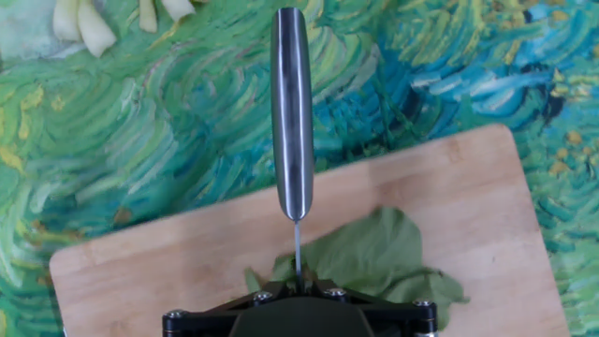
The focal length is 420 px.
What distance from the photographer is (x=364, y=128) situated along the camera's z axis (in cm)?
22.5

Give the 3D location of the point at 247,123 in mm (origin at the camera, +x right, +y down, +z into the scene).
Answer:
(-4, -12, 241)

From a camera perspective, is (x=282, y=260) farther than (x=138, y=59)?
No

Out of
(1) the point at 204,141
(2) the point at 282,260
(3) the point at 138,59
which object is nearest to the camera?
(2) the point at 282,260

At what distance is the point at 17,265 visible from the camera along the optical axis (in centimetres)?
24.8

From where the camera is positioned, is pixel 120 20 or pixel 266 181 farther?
pixel 120 20

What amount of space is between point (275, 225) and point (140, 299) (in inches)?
3.80

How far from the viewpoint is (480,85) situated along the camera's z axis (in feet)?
0.714

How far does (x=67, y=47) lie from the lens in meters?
0.276

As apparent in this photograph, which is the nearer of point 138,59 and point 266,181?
point 266,181

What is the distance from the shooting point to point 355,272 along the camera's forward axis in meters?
0.197

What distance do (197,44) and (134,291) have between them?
0.573ft

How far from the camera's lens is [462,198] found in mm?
200

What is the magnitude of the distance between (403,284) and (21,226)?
0.256 m

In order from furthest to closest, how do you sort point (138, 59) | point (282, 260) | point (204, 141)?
point (138, 59)
point (204, 141)
point (282, 260)

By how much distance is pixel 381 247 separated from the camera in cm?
19.7

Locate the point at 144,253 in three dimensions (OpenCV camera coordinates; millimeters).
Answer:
(-69, 74, 225)

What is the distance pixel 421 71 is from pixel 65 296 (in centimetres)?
27.4

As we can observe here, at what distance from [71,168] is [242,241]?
0.438 ft

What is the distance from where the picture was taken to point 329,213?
212mm

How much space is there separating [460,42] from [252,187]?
169mm

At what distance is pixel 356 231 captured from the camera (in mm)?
204

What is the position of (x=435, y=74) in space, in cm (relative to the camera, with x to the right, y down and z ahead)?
(12.2, -4.2, 22.3)
